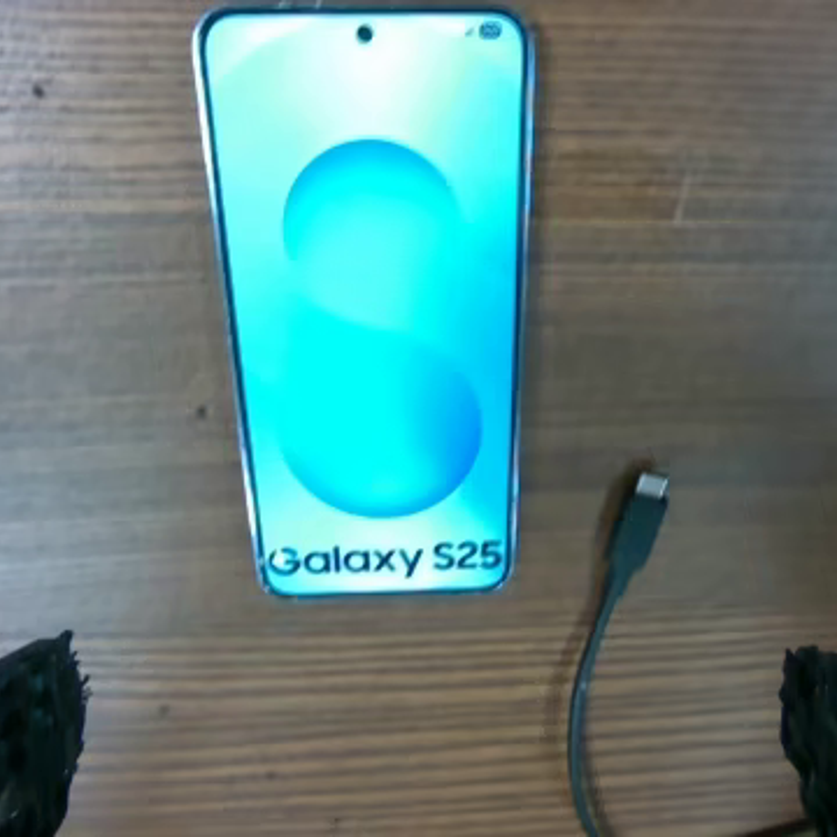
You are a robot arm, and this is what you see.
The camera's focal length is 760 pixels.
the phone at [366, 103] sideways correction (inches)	left: 0.7
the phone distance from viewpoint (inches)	6.3
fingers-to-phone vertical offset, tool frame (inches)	up: 2.5
